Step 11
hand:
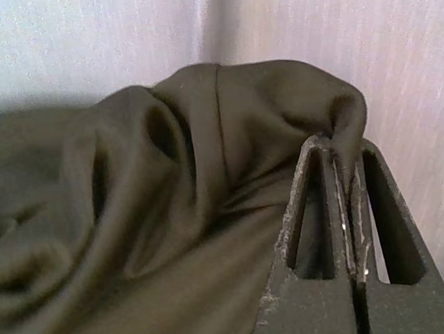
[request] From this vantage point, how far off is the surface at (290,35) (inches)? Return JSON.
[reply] {"estimate_in": 6.7}
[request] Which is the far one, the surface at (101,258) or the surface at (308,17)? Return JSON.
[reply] {"estimate": "surface at (308,17)"}
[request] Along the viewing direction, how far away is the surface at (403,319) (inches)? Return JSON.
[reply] {"estimate_in": 2.7}
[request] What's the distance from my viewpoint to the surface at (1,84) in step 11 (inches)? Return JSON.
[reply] {"estimate_in": 7.9}
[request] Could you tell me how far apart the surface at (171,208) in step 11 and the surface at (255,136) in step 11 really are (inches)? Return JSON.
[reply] {"estimate_in": 1.4}
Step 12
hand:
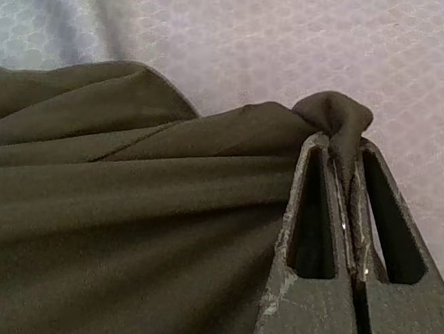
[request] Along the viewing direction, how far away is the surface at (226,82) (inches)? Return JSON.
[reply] {"estimate_in": 6.9}
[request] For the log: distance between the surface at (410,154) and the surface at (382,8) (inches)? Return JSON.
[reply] {"estimate_in": 2.8}
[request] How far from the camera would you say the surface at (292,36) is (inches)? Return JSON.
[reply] {"estimate_in": 7.2}
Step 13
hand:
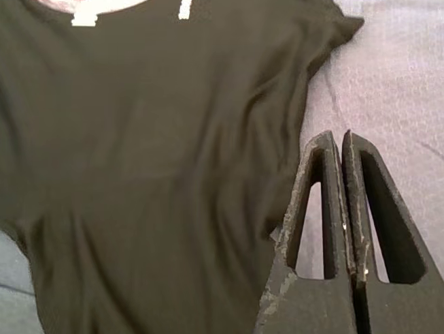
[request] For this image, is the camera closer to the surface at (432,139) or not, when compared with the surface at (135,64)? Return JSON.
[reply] {"estimate": true}
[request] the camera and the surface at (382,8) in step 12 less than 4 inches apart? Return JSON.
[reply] {"estimate": false}
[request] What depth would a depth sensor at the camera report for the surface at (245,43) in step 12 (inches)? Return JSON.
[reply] {"estimate_in": 7.2}
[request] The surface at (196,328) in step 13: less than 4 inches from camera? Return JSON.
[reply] {"estimate": false}
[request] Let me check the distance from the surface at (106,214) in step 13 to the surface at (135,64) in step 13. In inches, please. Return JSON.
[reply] {"estimate_in": 4.7}
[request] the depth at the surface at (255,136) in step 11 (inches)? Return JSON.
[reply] {"estimate_in": 5.5}
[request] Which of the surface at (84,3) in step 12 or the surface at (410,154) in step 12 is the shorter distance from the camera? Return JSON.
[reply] {"estimate": "surface at (410,154) in step 12"}
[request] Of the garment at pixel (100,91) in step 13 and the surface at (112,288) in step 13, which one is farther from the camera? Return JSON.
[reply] {"estimate": "garment at pixel (100,91) in step 13"}
